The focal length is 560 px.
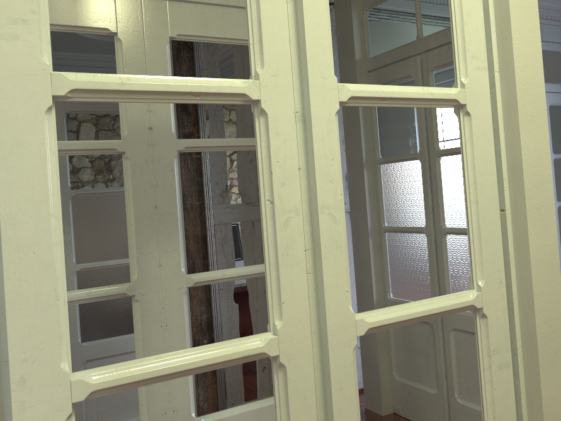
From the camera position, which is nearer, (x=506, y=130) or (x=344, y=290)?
(x=344, y=290)

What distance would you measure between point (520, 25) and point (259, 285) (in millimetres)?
2653

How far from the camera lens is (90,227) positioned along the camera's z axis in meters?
3.10

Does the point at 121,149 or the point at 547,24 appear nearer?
the point at 121,149

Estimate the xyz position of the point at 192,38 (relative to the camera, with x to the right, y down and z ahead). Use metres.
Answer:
(-0.29, -0.57, 1.81)

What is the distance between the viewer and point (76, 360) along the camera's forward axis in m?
3.05

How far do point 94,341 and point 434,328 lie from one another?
1.92m

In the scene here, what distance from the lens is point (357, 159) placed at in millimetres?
3586

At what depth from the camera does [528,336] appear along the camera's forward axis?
1257 mm

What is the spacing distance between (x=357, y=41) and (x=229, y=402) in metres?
2.42

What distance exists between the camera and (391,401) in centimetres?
362

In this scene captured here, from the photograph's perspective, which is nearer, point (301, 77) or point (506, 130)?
point (301, 77)

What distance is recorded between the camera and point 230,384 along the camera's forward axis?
11.6ft

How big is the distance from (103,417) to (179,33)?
7.52 ft

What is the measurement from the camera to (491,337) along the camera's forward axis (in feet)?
4.02

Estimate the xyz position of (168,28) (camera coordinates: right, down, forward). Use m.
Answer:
(-0.36, -0.58, 1.76)

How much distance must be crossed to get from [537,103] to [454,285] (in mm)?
1991

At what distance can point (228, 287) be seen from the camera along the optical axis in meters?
3.53

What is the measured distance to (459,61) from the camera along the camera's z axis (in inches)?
47.6

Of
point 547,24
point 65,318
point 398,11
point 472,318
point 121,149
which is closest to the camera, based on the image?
point 65,318

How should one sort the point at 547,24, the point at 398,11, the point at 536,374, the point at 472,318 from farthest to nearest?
the point at 547,24, the point at 398,11, the point at 472,318, the point at 536,374

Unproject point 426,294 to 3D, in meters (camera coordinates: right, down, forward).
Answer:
(0.85, 0.48, 3.30)

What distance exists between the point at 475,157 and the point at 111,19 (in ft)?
3.75
